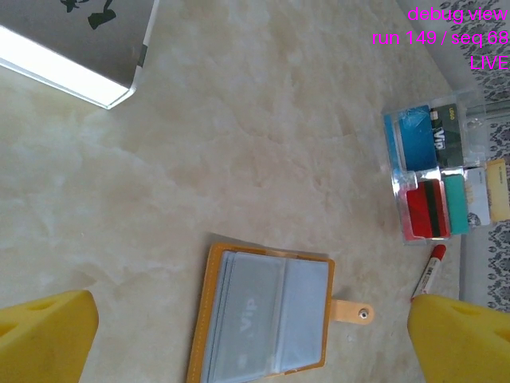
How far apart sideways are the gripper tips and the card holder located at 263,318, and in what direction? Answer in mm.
10 mm right.

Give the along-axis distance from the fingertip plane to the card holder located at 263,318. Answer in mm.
112 mm.

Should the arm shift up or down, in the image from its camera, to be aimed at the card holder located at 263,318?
Down.

